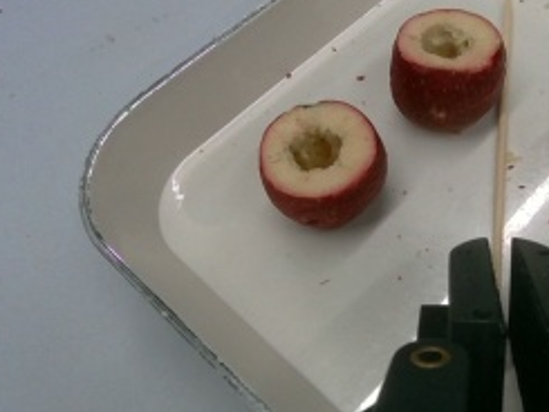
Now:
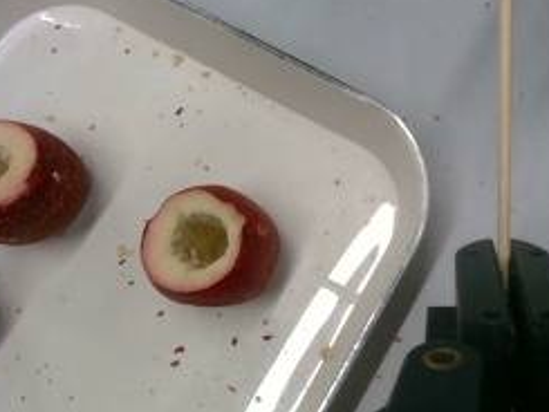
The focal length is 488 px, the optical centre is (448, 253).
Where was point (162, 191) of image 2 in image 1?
out of view
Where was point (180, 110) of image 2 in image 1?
out of view
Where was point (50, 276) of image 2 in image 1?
[438, 167]
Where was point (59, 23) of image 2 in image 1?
out of view
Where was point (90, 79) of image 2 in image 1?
[487, 16]
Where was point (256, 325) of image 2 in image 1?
out of view
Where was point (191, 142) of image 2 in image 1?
out of view
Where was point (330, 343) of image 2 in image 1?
out of view
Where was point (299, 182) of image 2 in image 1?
out of view
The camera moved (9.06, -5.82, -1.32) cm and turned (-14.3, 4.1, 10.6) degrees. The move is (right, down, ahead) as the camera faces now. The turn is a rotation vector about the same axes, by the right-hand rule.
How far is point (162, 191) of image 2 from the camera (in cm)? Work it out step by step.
Same point in image 1: out of view, so can't triangulate
Estimated depth ≈ 13.6 cm
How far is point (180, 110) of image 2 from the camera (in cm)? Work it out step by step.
Same point in image 1: out of view, so can't triangulate
Estimated depth ≈ 14.1 cm
